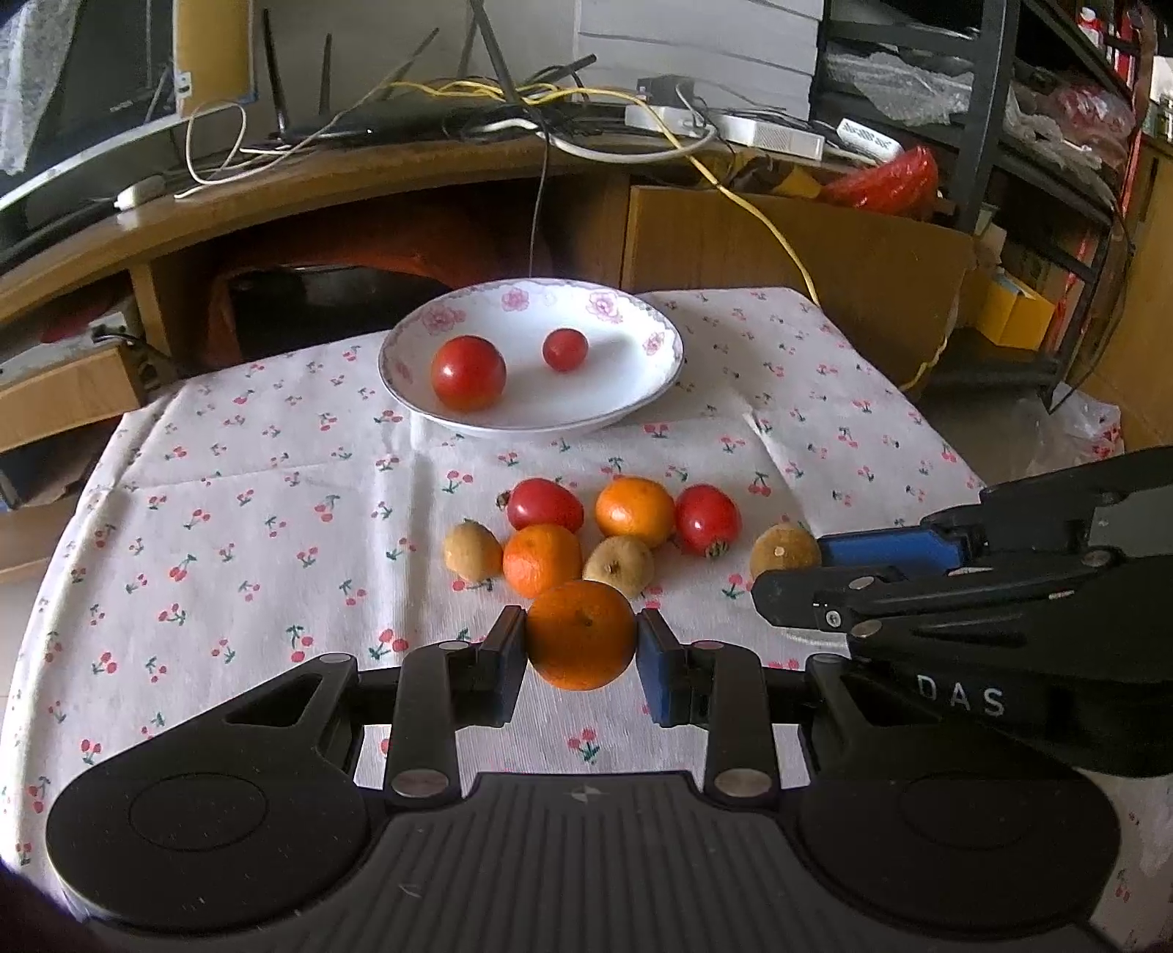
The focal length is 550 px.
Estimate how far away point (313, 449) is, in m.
0.287
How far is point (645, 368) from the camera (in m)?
0.324
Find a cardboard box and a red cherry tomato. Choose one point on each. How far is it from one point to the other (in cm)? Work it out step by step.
Cardboard box: pixel (1016, 316), depth ≈ 74.5 cm
Red cherry tomato: pixel (466, 365), depth ≈ 28.3 cm
Gap in the image plane ≈ 91.0 cm
Depth gap = 74.5 - 28.3 = 46.2 cm
Distance = √(gap in the image plane² + depth gap²) = √(91.0² + 46.2²) = 102.1 cm
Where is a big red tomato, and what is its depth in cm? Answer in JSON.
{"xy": [535, 501], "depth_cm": 23.4}
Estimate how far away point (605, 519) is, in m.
0.232
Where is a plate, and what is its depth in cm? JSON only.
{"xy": [633, 362], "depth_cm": 33.5}
